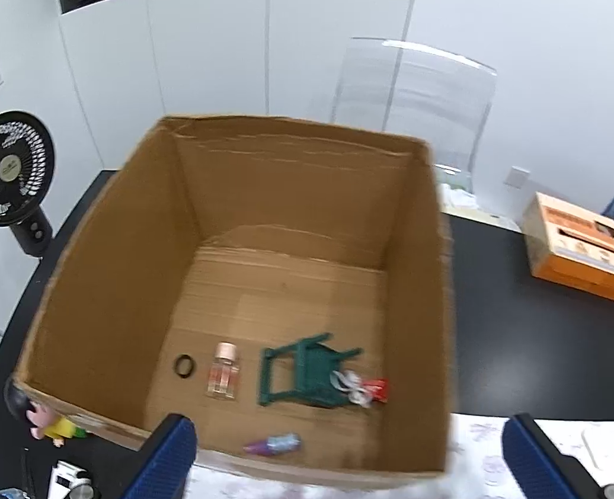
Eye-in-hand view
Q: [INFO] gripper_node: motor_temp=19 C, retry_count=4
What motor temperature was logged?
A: 19 C
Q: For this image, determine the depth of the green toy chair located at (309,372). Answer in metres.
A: 0.349 m
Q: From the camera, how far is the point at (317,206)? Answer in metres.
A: 0.431 m
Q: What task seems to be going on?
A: Picking small items from a box, or placing them in it.
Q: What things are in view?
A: An open cardboard box with a small green chair, a clear bottle, a black ring and a purple tube-like item inside, plus a black fan, a clear chair and an orange box around it.
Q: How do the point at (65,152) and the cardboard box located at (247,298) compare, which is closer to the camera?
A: the cardboard box located at (247,298)
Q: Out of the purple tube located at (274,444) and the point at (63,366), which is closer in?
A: the point at (63,366)
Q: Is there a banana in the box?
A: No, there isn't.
